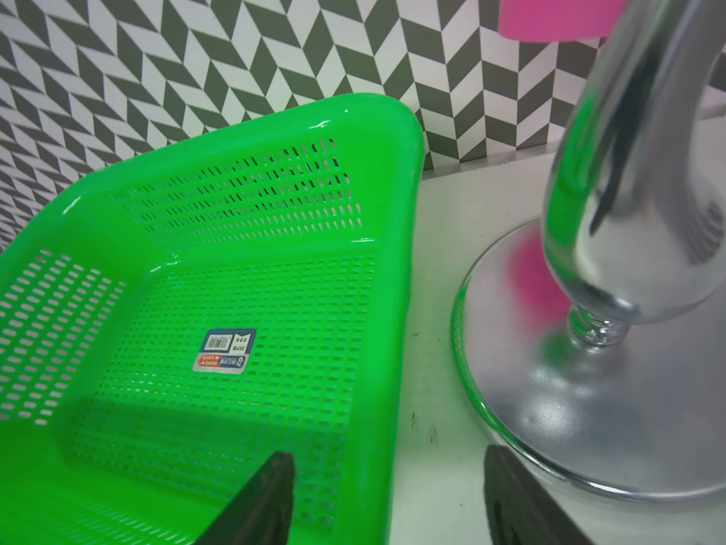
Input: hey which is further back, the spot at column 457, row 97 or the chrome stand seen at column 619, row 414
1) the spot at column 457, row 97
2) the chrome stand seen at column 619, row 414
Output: 1
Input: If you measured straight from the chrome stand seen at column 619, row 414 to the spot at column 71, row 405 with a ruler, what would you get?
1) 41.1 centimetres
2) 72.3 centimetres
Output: 1
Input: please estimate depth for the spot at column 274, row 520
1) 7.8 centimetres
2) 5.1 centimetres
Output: 1
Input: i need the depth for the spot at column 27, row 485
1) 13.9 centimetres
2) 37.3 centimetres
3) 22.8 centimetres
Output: 3
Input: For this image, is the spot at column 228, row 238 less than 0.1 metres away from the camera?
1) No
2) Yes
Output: 1
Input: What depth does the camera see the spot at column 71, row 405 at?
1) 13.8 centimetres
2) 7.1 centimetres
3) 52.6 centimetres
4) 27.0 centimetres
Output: 4
